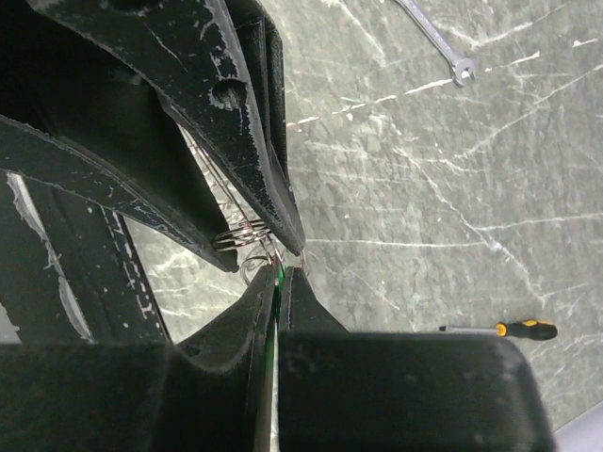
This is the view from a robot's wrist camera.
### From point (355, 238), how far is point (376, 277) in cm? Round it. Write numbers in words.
six centimetres

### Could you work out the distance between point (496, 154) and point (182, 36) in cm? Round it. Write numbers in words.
fifty-four centimetres

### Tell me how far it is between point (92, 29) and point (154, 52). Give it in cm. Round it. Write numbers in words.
one centimetre

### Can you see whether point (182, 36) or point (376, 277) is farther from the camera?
point (376, 277)

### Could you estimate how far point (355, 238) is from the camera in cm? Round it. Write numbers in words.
forty-eight centimetres

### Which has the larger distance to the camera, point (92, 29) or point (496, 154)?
point (496, 154)

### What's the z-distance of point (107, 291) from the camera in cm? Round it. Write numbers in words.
thirty-nine centimetres

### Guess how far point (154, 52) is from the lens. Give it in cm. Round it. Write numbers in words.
seven centimetres

